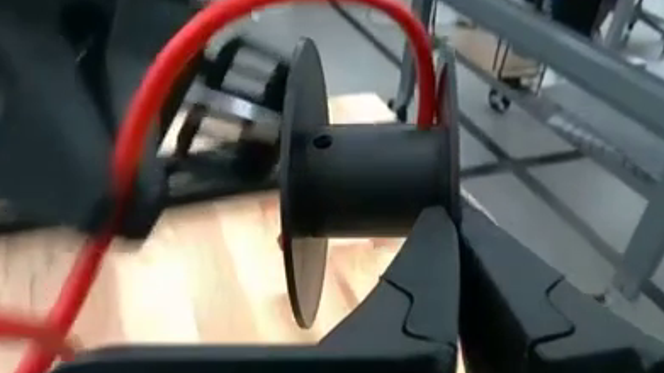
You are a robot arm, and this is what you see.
| point (153, 0) depth from viewpoint | 16.0 centimeters |
| point (654, 51) farther than point (624, 200) by | 138.2 centimeters |
| the black spool at (350, 177) depth estimate | 12.7 centimeters |
| farthest of point (340, 19) and point (316, 77) | point (340, 19) |
